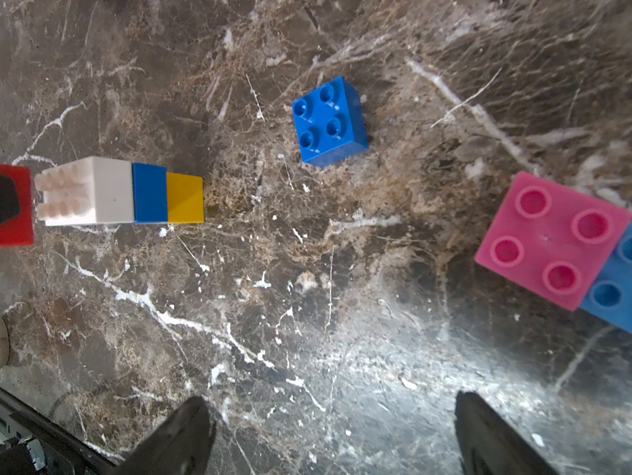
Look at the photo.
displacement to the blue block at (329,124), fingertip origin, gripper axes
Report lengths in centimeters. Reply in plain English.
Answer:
The gripper-frame move from the fingertips to the blue block at (329,124) is 0.3 cm to the left, 6.5 cm up and 9.6 cm forward.
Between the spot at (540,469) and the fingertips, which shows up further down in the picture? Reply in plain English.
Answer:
In the picture, the spot at (540,469) appears further down.
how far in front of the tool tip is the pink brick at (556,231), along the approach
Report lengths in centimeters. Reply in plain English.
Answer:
The approach depth from the fingertips to the pink brick at (556,231) is about 2.4 cm.
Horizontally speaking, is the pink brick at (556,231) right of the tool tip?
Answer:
yes
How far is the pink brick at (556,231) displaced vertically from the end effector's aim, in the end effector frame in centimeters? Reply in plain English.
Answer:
In the gripper's own frame, the pink brick at (556,231)'s up/down displacement from the approach line is 4.6 cm up.
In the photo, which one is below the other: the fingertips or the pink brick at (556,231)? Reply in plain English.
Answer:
In the photo, the fingertips are below the pink brick at (556,231).
